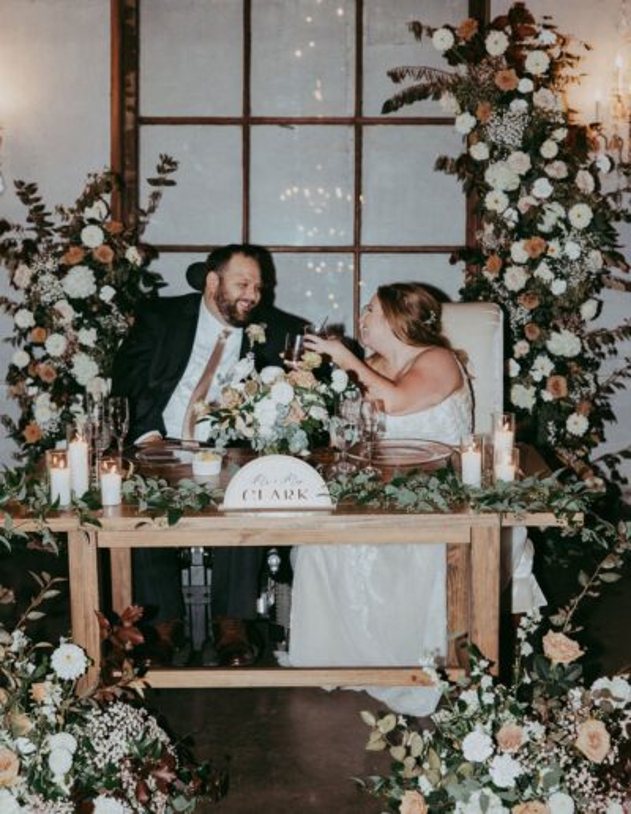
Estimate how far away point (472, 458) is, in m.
3.043
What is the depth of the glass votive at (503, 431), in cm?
316.6
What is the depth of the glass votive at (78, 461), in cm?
303.9
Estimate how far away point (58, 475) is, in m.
2.963
